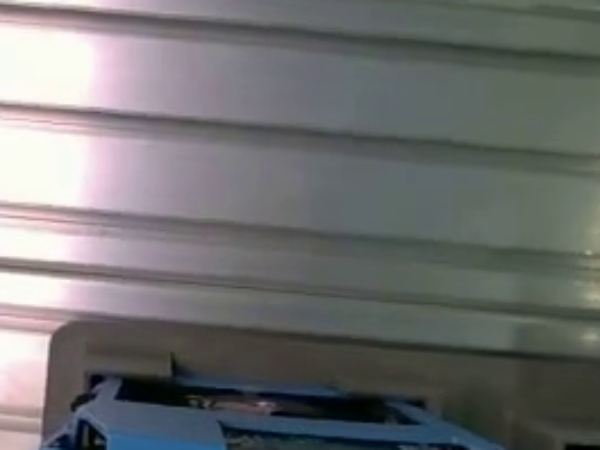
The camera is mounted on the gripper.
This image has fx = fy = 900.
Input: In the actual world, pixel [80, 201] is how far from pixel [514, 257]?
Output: approximately 17.1cm
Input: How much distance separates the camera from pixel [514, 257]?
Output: approximately 36.9cm
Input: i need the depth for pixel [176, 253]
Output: approximately 34.9cm
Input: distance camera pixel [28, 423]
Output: approximately 33.7cm
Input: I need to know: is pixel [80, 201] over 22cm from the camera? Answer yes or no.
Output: yes
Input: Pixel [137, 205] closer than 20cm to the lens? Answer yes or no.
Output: no
